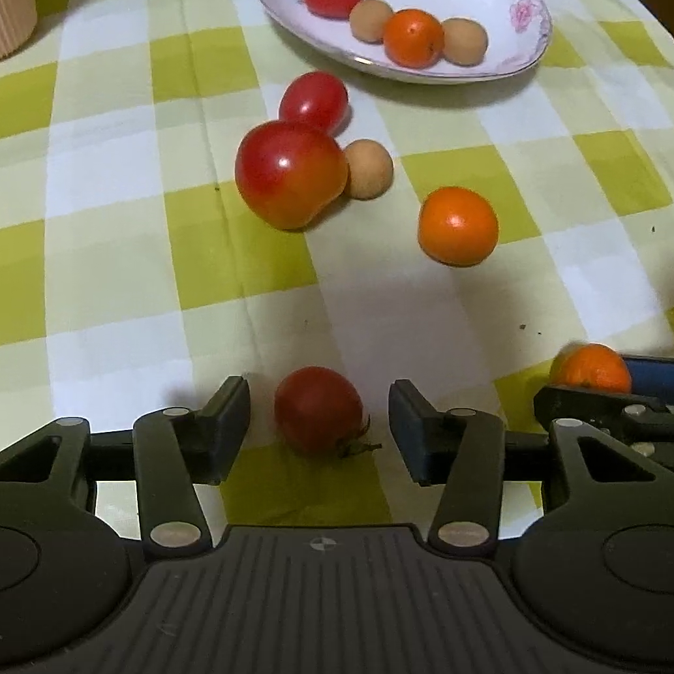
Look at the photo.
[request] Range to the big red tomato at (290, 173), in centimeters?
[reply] About 17.3 centimeters from the camera.
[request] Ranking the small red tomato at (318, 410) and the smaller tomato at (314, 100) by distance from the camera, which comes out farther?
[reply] The smaller tomato is further.
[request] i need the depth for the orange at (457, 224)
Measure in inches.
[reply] Roughly 7.3 inches.
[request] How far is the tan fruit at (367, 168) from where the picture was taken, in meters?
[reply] The depth is 0.201 meters.
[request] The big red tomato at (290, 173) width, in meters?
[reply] About 0.041 meters.
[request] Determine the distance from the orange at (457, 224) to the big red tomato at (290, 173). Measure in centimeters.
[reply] Around 6.8 centimeters.
